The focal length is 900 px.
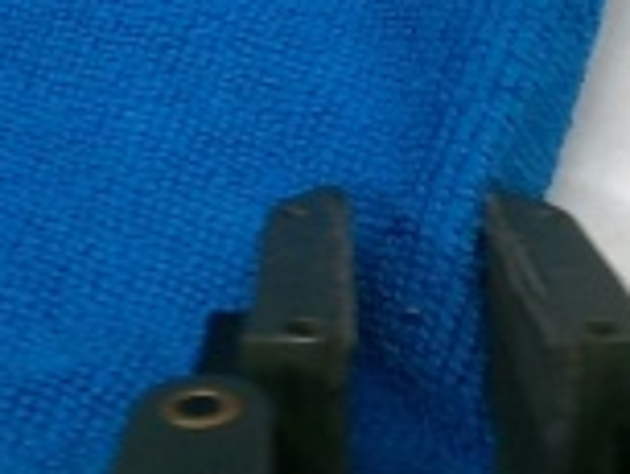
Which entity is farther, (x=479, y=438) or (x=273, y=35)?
(x=273, y=35)

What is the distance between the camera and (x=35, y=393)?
10.1cm

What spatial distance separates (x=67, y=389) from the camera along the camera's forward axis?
0.10 m

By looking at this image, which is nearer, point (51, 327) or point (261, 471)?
point (261, 471)

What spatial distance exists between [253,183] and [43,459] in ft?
0.13

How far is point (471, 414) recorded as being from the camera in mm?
91

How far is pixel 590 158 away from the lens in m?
0.12

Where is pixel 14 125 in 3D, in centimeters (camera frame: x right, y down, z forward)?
(-4.0, -1.5, 11.9)

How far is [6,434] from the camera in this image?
0.328 ft

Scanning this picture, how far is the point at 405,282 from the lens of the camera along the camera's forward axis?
95mm

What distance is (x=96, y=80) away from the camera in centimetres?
11.9

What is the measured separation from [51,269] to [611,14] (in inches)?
3.36

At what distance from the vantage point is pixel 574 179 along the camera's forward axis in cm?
11.4

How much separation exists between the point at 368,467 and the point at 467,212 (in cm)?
2.8

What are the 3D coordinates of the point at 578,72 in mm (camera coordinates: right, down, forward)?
(34, -21, 113)

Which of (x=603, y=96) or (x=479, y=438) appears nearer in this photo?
(x=479, y=438)

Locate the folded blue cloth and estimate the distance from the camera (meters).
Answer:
[84, 63], 0.121 meters
